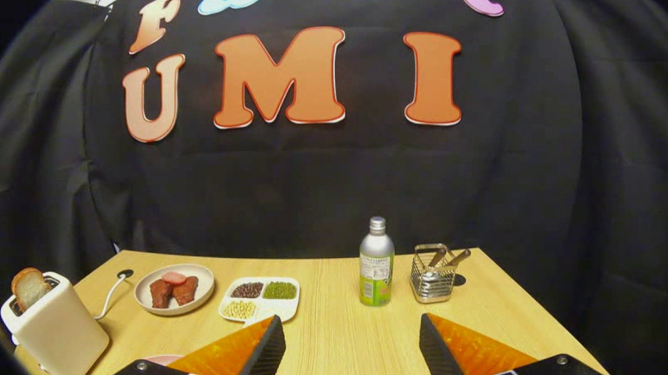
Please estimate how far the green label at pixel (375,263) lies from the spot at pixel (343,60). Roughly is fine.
58 cm
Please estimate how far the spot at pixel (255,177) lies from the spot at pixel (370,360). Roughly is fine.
61 cm
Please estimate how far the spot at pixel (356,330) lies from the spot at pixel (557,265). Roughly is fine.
83 cm
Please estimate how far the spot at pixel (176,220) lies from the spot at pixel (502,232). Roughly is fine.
110 cm
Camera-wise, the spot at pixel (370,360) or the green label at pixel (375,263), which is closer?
The spot at pixel (370,360)
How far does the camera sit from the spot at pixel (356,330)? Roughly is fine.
39 cm
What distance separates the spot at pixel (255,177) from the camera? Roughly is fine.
76 cm
